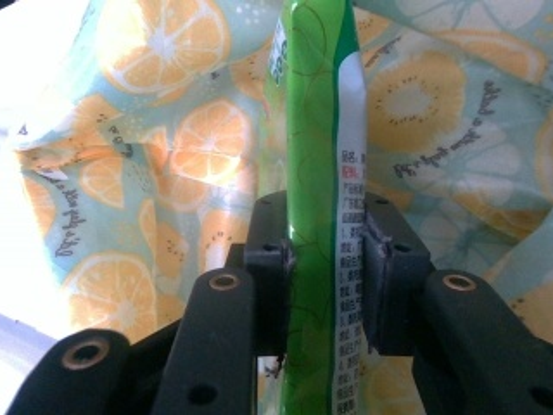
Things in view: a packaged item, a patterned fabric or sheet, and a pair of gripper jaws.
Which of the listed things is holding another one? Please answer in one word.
Jaws

What depth would a depth sensor at the camera report for the green packet at 320,172 in cm?
Around 8.2 centimeters

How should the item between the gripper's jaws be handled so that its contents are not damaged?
Grip it gently, without crushing.

What's the z-distance of the spot at 42,312 from the camera in cm?
Around 30.3 centimeters

From where this photo was taken, how far away is the spot at 451,140 in cm?
Around 13.4 centimeters

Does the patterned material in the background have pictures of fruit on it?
Yes, it has pictures of fruit on it.

If I'm looking through this camera, how far away is the spot at 543,204 in cm?
Around 11.7 centimeters

